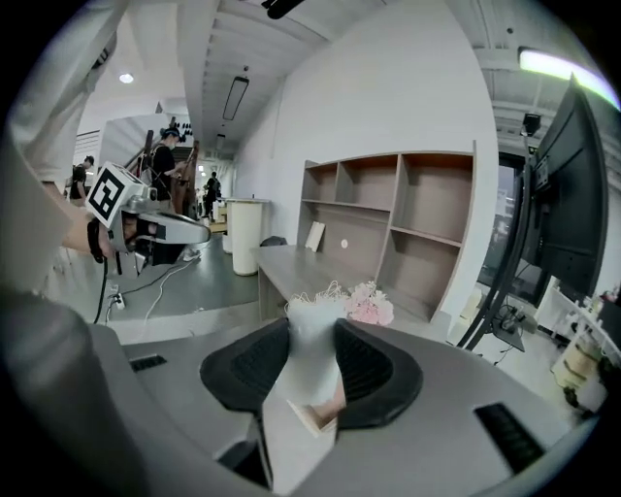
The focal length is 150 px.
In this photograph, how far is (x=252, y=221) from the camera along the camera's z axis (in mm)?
1303

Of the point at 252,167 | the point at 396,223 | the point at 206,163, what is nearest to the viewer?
the point at 396,223

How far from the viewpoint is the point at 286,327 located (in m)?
0.101

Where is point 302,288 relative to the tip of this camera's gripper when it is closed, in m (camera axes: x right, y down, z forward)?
(-0.030, 0.105, 0.436)

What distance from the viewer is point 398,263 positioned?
0.599 metres

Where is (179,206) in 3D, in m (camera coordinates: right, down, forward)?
(-3.011, -0.929, 2.576)

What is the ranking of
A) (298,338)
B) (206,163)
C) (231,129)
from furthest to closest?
(206,163), (231,129), (298,338)

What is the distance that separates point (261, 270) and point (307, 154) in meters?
0.956

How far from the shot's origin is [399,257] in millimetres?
594

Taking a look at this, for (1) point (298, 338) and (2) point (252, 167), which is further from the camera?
(2) point (252, 167)

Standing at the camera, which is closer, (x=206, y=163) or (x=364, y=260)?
(x=364, y=260)

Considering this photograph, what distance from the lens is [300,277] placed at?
2.077ft

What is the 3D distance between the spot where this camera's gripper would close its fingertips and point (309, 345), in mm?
26

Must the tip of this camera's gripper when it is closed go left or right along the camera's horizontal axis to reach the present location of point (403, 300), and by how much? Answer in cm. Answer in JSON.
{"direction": "right", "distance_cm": 37.7}

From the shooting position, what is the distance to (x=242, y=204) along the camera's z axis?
120.0cm

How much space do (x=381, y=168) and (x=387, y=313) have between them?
63.4 centimetres

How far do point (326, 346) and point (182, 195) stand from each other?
4.133 m

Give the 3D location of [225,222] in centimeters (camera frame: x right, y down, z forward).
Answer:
(-117.2, -33.2, 180.4)

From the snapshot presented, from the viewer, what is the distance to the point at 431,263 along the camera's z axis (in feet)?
1.598

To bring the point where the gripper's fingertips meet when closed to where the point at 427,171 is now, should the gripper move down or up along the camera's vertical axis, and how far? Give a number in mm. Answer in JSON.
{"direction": "up", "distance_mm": 358}

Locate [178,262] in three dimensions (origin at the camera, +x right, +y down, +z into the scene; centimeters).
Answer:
(-154.6, 17.7, 133.7)

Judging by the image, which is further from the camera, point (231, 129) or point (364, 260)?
point (231, 129)

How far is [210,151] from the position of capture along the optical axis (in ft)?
13.388

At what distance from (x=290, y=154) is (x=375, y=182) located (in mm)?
1000

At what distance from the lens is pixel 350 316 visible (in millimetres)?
417

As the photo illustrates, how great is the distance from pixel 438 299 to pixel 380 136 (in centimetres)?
78.9

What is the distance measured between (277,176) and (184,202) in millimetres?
3159
